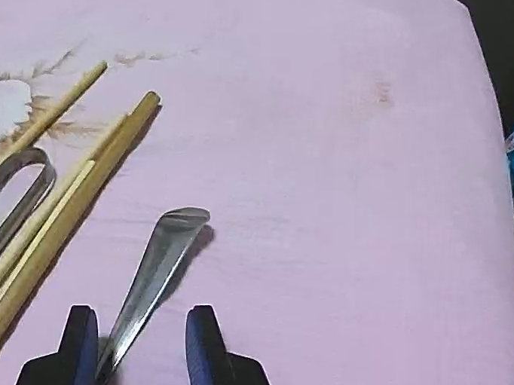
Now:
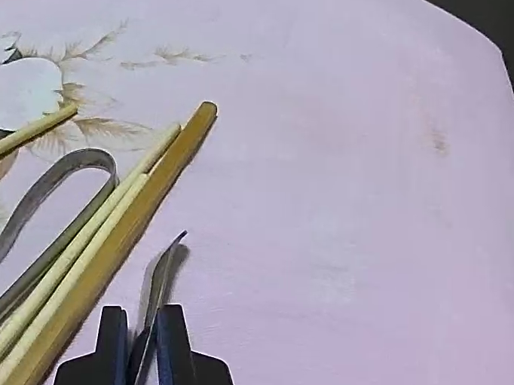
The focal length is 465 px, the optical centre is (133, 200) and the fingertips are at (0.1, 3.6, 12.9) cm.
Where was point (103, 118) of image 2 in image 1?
[67, 122]
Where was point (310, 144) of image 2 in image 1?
[253, 118]
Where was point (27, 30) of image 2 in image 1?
[1, 56]
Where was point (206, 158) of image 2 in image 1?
[152, 142]
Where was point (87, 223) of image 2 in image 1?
[34, 212]
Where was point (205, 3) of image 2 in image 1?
[160, 8]
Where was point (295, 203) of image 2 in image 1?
[235, 171]
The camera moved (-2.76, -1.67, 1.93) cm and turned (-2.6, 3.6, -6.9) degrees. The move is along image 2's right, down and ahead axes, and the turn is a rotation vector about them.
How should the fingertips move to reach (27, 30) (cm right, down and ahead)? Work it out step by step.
Match in image 1: (1, 56)
Lens distortion: significant, but it mostly cancels in the depth
Without the rotation = (1, 56) rotated by (2.6, -3.6, 6.9) degrees = (-13, 12)
Parallax in x = -13 − 27 = -40 px
Pixels from centre = -13 − 133 = -146 px
Depth = (focal length × move right − pixels from centre × move ahead) ÷ parallax = (465 × (-2.76) − (-146) × 1.93) ÷ (-40) = (-1283.4 − (-281.78)) ÷ (-40) = -1001.62 ÷ (-40) = 25.0 cm
Right of the camera ≈ -6.1 cm
Down from the camera ≈ -9.8 cm
From the fingertips = (right, down, depth) − fingertips = (-6.1, -9.8, 25.0) − (0.1, 3.6, 12.9) = (-6.2, -13.4, 12.1) cm
Would the fingertips close on that exact spot? no
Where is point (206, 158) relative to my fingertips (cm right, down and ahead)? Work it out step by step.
Match in image 1: (152, 142)
Lens distortion: small
Without the rotation = (152, 142) rotated by (2.6, -3.6, 6.9) degrees = (131, 122)
Parallax in x = 131 − 206 = -75 px
Pixels from centre = 131 − 133 = -2 px
Depth = (focal length × move right − pixels from centre × move ahead) ÷ parallax = (465 × (-2.76) − (-2) × 1.93) ÷ (-75) = (-1283.4 − (-3.86)) ÷ (-75) = -1279.54 ÷ (-75) = 17.1 cm
Right of the camera = (x − centre x) × depth ÷ focal length = (206 − 133) × 17.1 ÷ 465 = 2.7 cm
Down from the camera = (y − centre y) × depth ÷ focal length = (158 − 200) × 17.1 ÷ 465 = -1.5 cm
From the fingertips = (right, down, depth) − fingertips = (2.7, -1.5, 17.1) − (0.1, 3.6, 12.9) = (2.6, -5.1, 4.2) cm
Would the fingertips close on that exact spot? no
